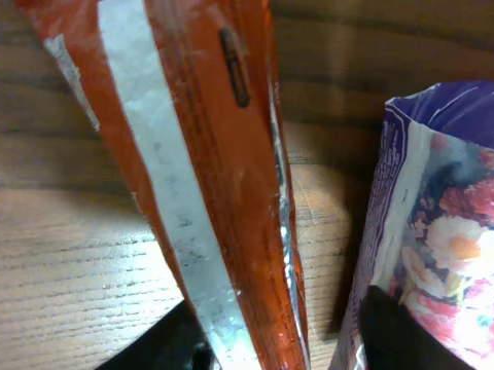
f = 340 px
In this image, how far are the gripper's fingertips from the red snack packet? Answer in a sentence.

The red snack packet is 7.1 cm away.

